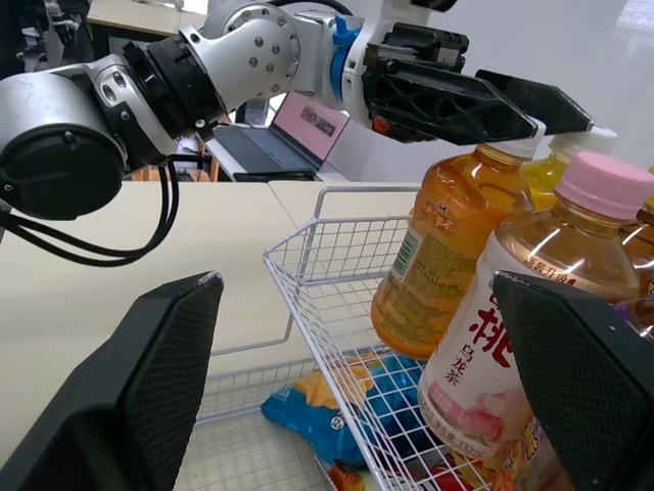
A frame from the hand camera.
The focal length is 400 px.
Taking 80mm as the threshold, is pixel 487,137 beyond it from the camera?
yes

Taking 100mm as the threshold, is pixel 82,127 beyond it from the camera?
yes

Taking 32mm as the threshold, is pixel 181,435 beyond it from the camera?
yes

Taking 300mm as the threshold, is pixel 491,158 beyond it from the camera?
no

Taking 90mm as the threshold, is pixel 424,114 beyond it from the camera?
yes

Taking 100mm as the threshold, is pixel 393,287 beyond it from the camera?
yes

